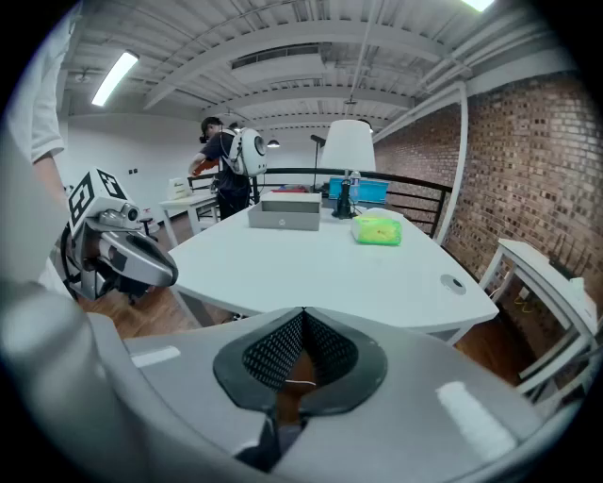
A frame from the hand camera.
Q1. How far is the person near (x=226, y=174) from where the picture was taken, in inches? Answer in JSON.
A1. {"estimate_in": 46.3}

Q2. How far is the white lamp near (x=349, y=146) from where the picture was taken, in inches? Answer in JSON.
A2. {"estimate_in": 16.6}

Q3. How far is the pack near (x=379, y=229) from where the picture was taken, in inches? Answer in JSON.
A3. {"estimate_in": 14.2}

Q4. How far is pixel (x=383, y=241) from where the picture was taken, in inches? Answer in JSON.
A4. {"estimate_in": 14.4}

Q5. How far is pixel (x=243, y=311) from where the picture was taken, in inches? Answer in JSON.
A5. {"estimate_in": 7.6}

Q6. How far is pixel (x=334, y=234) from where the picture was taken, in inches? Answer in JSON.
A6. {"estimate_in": 17.3}

